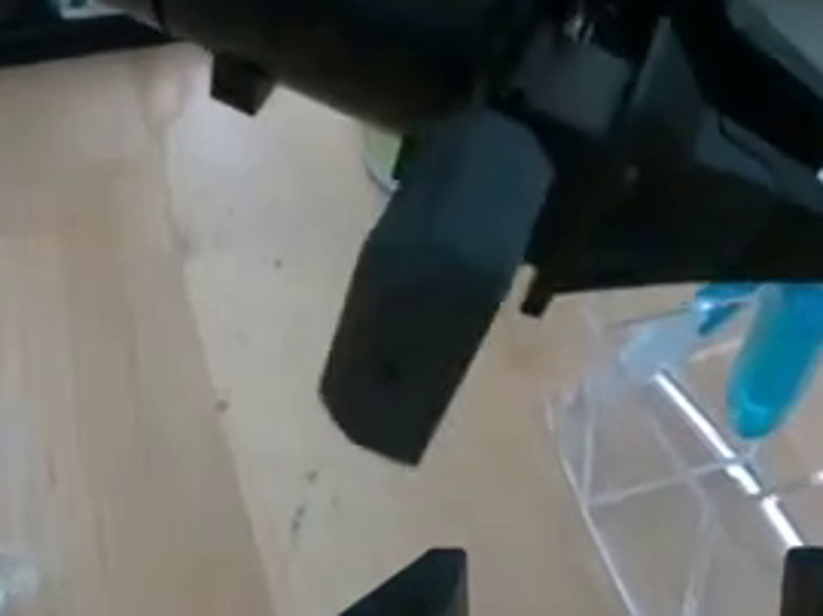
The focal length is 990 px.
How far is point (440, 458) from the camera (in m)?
0.343
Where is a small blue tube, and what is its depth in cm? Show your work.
Pixel: (806, 315)
Endpoints: (752, 330), (814, 368)
Size in pixels = sqrt((814 - 752)**2 + (368 - 330)**2) = 73 px
Real size ~ 1.9 cm
Depth = focal length * real size / size in pixels = 990 * 1.9 / 73 = 25.8 cm
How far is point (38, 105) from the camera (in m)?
0.505
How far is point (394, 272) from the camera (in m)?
0.137
